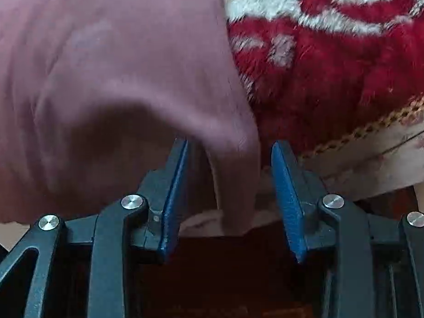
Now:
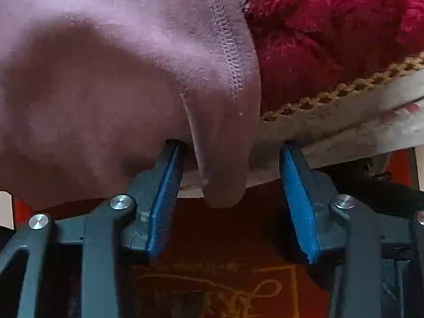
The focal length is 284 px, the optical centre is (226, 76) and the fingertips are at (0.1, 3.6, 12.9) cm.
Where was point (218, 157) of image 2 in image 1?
[232, 196]
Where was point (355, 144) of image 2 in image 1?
[337, 189]
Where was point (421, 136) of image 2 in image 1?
[395, 181]
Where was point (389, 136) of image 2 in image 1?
[366, 183]
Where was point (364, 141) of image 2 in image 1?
[345, 187]
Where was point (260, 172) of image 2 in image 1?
[264, 212]
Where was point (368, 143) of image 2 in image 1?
[349, 189]
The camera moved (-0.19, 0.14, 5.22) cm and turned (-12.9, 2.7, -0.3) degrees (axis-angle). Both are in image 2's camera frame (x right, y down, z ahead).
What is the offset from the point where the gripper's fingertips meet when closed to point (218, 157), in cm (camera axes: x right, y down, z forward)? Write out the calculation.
Match in image 1: (232, 196)
Lens distortion: too large to triangulate
Depth by eye ≈ 10.3 cm
Right of the camera = (x - centre x) * depth / focal length = (218 - 226) * 10.3 / 284 = -0.3 cm
Down from the camera = (y - centre y) * depth / focal length = (157 - 76) * 10.3 / 284 = 2.9 cm
Offset = (right, down, depth) - fingertips = (-0.3, 2.9, 10.3) - (0.1, 3.6, 12.9) = (-0.4, -0.7, -2.6) cm
Between the fingers? maybe
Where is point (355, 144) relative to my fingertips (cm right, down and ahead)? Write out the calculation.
Match in image 1: (337, 189)
Lens distortion: noticeable, but triangulation still works here
With the camera's turn undone = (337, 189) rotated by (12.9, -2.7, 0.3) degrees = (315, 119)
Parallax in x = 315 - 355 = -40 px
Pixels from centre = 315 - 226 = 89 px
Depth = (focal length * move right - pixels from centre * move ahead) / parallax = (284 * (-0.19) - 89 * 5.22) / (-40) = (-53.96 - 464.58) / (-40) = -518.54 / (-40) = 13.0 cm
Right of the camera ≈ 6.5 cm
Down from the camera ≈ 3.5 cm
Offset = (right, down, depth) - fingertips = (6.5, 3.5, 13.0) - (0.1, 3.6, 12.9) = (6.4, -0.1, 0.1) cm
Between the fingers? no
